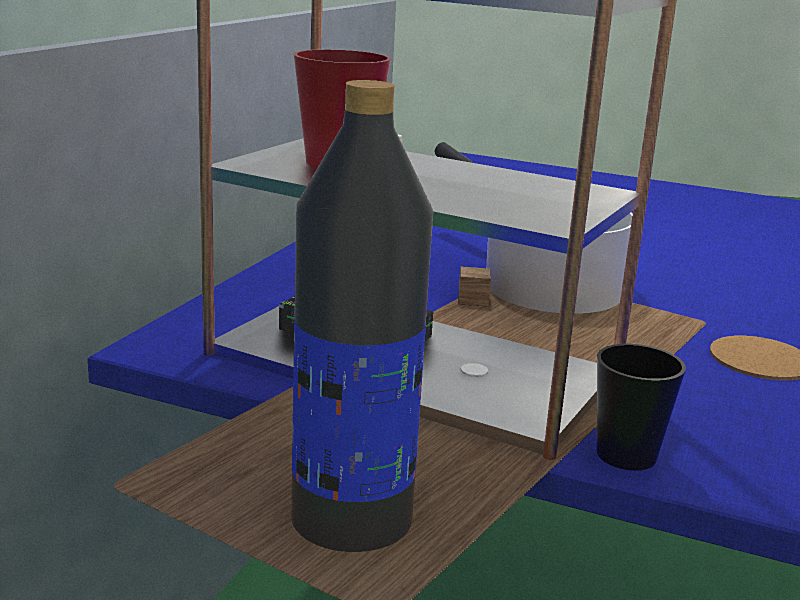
(1) How much distance separates the camera from the cube seen at (474,286)? No need to be exact. Spell it out.
Solution: One thousand one hundred twenty-three millimetres
(2) How much distance separates the camera from the bottle seen at (359,332)? No need to be exact. Spell it out.
Solution: Six hundred twenty-four millimetres
(3) How much distance separates the camera from point (287,582)? No need to be exact. Spell it out.
Solution: One thousand six hundred forty-seven millimetres
(4) How much distance separates the camera from the coaster seen at (758,357)? No need to be exact. Spell it out.
Solution: One thousand twenty-seven millimetres
(5) How much distance separates the camera from the coin seen at (474,369)? No need to be exact. Spell it out.
Solution: Nine hundred thirty-seven millimetres
(6) How much distance separates the camera from point (732,59)? No need to be exact. Spell it out.
Solution: Four thousand ninety-one millimetres
